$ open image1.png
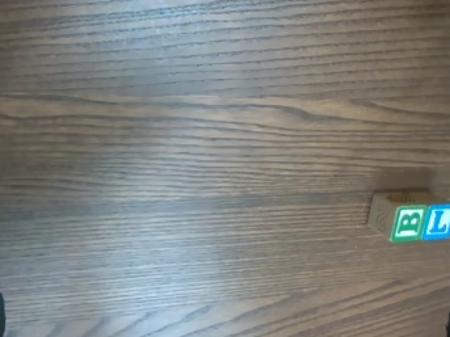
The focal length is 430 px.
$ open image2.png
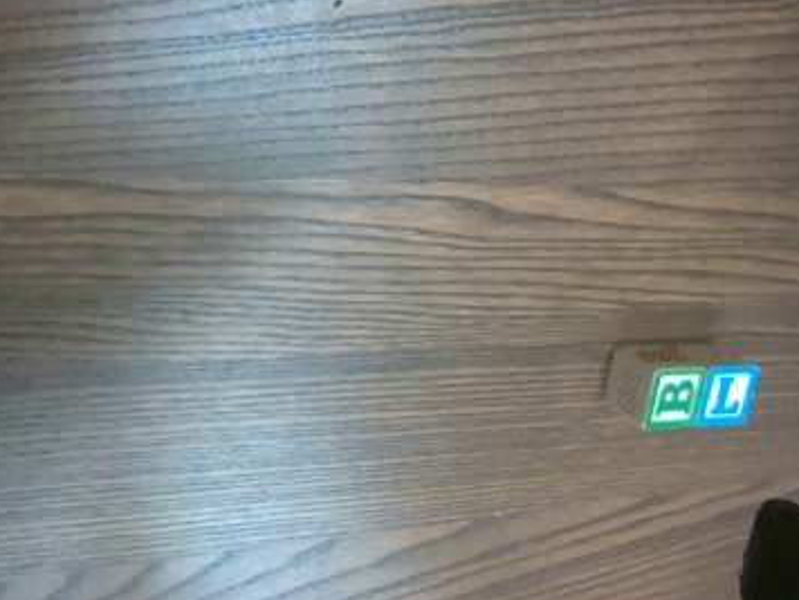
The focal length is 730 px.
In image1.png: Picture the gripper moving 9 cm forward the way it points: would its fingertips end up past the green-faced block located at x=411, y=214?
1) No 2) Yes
1
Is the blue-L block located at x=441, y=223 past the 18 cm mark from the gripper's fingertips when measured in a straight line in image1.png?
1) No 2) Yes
2
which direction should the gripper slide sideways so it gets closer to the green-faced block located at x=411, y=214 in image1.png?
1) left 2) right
2
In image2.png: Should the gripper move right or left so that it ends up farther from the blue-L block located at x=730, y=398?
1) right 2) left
2
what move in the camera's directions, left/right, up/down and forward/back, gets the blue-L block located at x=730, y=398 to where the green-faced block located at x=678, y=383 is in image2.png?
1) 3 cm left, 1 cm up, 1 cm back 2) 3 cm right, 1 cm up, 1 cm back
1
